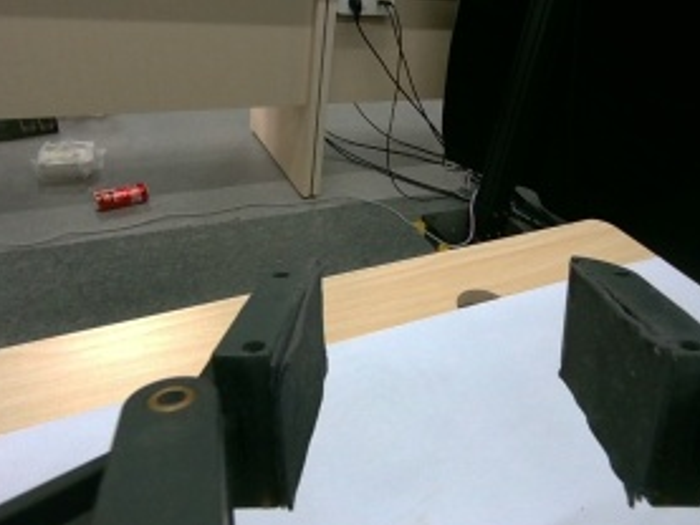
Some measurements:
**Question:** Estimate how far from the lens the white rectangular mat near (433, 450) is. (Unit: centimetres) Just the number.
**Answer:** 33.3

**Question:** Who's farther from the camera here, the point at (686, 299) or the point at (499, 412)?
**Answer:** point at (686, 299)

**Question:** Say the depth of the point at (39, 357). (Unit: centimetres) Just the number.
**Answer:** 39.1

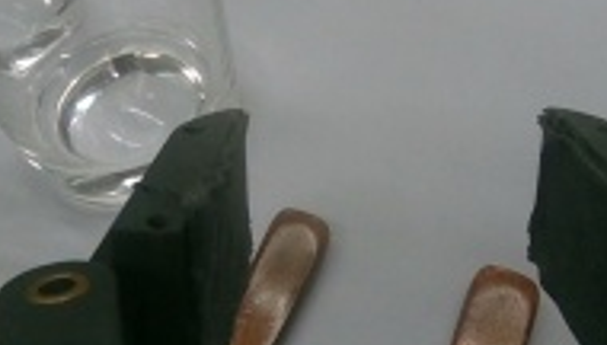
**Question:** Estimate how far from the lens the point at (487, 218) is. (Unit: centimetres) Just the number.
**Answer:** 18.3

**Question:** Who's farther from the camera here, the point at (84, 212) or the point at (49, 46)?
**Answer:** point at (84, 212)

**Question:** Say the depth of the point at (458, 84). (Unit: centimetres) Just the number.
**Answer:** 21.1

